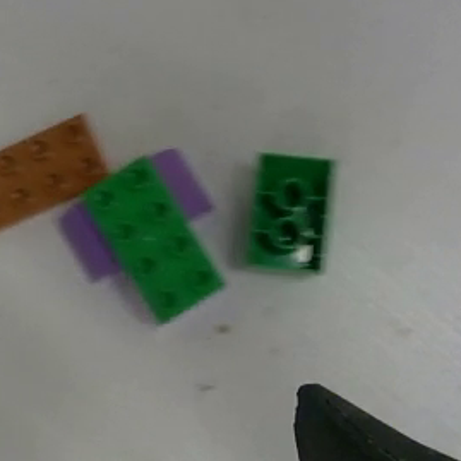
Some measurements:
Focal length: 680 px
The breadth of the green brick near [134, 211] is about 3 cm.
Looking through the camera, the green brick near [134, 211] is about 27 cm away.
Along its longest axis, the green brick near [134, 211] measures 6 cm.
